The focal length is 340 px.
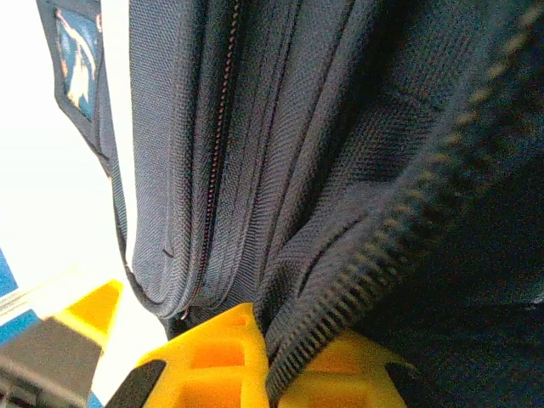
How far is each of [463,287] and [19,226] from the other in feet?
2.743

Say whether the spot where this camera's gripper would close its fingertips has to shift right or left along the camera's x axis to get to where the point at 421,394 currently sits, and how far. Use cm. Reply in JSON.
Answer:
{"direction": "right", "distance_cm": 2.3}

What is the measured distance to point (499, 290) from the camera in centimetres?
6.5

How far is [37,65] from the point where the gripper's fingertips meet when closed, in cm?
59.8

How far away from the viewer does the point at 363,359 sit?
2.55 inches

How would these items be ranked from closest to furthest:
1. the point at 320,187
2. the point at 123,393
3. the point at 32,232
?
the point at 123,393 → the point at 320,187 → the point at 32,232

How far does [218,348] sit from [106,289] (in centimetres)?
19.2

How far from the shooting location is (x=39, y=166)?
0.627m

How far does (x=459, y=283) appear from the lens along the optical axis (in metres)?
0.068

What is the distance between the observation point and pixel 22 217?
0.677 metres

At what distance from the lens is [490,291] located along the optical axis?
0.215ft

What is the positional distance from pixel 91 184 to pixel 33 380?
0.438m

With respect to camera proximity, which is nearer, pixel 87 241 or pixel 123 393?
pixel 123 393

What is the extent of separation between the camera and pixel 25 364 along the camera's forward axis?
18.9cm

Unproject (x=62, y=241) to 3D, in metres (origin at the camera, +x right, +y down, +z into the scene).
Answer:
(-0.509, 0.093, 0.812)

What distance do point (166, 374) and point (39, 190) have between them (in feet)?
2.468

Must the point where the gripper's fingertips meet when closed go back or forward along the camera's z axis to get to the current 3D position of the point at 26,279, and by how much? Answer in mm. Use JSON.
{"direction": "forward", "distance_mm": 715}

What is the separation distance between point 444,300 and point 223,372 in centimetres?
4.7

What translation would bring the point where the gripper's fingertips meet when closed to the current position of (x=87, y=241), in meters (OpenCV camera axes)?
(-0.410, 0.051, 0.651)

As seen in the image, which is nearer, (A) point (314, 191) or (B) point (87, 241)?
(A) point (314, 191)

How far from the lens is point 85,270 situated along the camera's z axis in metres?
0.884

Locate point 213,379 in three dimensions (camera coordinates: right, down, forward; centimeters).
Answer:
(-1.0, 3.1, 5.9)

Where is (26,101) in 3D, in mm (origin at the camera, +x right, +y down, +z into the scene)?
(-392, -165, 532)

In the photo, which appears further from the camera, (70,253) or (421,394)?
(70,253)

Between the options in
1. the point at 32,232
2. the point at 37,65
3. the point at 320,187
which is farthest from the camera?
the point at 32,232

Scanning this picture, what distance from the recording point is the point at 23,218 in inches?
26.77

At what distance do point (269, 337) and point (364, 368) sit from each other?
21 mm
